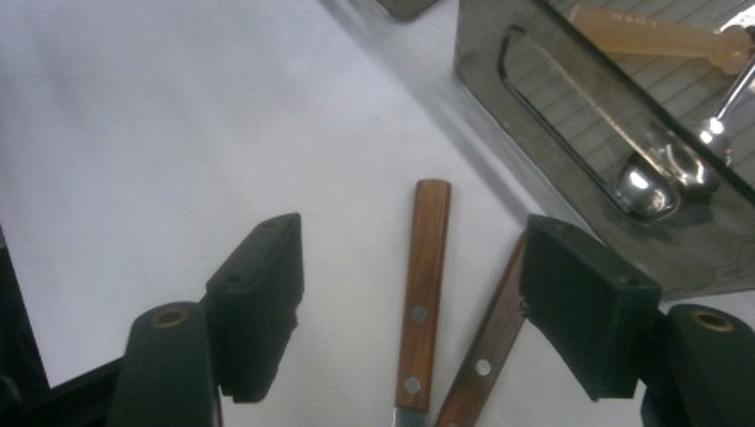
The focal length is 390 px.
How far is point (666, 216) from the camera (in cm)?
12.5
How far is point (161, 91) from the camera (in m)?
0.222
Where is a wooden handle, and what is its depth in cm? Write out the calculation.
Position in the image: (501, 322)
Edges: (478, 331), (512, 346)
Size in the image = sqrt((512 - 478)^2 + (346 - 331)^2) = 37 px
Actual size: about 1.4 cm
Distance from the camera = focal length * actual size / size in the image = 390 * 1.4 / 37 = 14.8 cm
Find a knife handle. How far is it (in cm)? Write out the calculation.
Position in the image: (433, 189)
Edges: (407, 293), (439, 296)
Size in the image = sqrt((439 - 407)^2 + (296 - 293)^2) = 32 px
Actual size: about 1.3 cm
Distance from the camera = focal length * actual size / size in the image = 390 * 1.3 / 32 = 15.8 cm
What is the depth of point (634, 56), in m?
0.188
